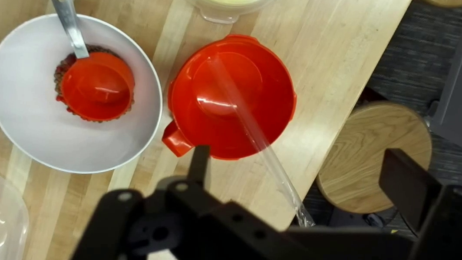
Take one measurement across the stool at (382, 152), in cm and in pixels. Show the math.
True size ≈ 32.9 cm
Endpoints: (351, 212), (406, 107)
Size in the image = √((406 - 351)² + (212 - 107)²) = 119 px
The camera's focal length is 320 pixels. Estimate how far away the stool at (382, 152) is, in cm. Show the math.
Distance = focal length × true size / size in the image = 320 × 32.9 / 119 = 88.5 cm
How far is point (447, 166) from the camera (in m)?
1.668
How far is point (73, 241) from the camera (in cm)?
48.1
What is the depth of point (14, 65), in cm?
34.1
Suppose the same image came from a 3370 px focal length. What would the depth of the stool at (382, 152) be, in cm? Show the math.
Distance = focal length × true size / size in the image = 3370 × 32.9 / 119 = 931.7 cm
